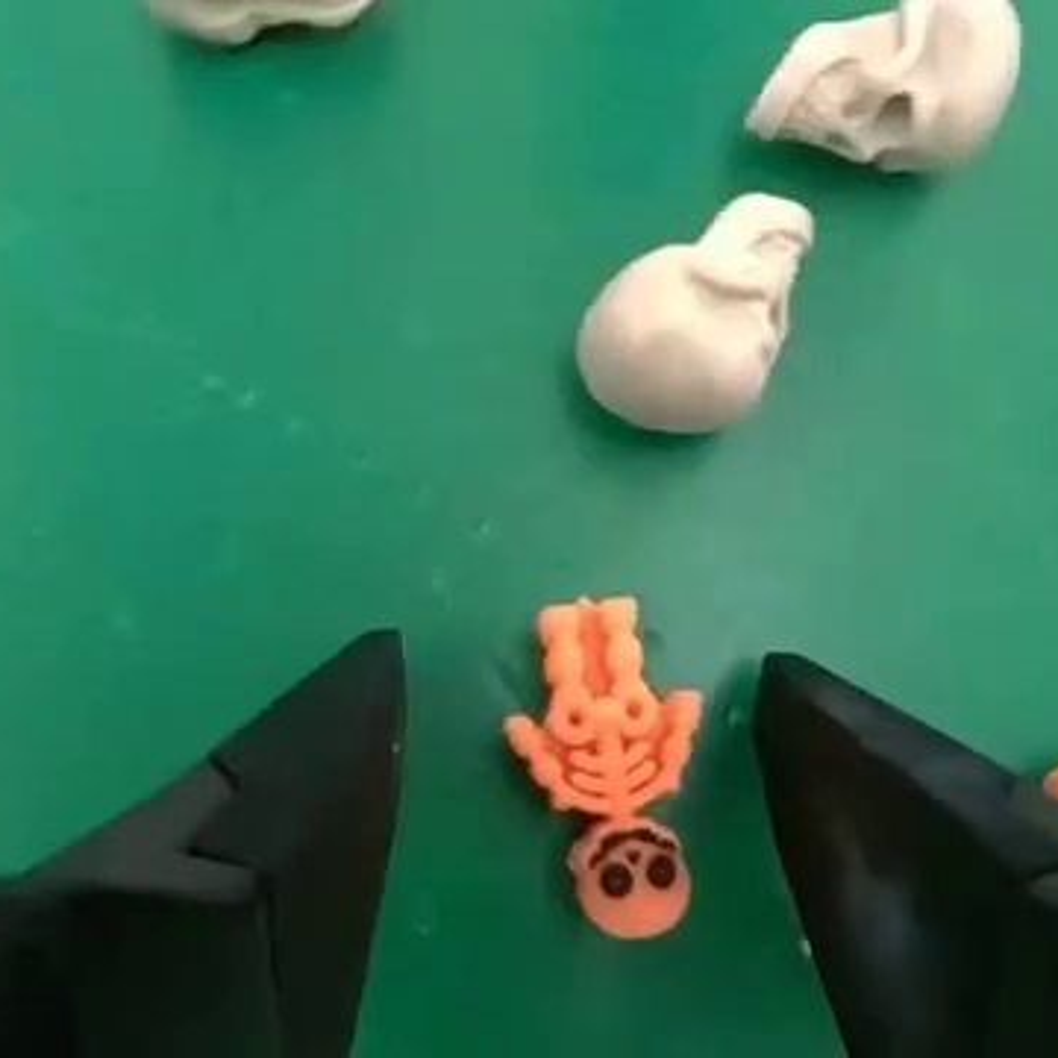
i wonder if the cream skull-shaped toy at x=686, y=321 is wider than 1.1 cm
Answer: yes
Please report the distance between the lens and the cream skull-shaped toy at x=686, y=321.
Answer: 10.8 cm
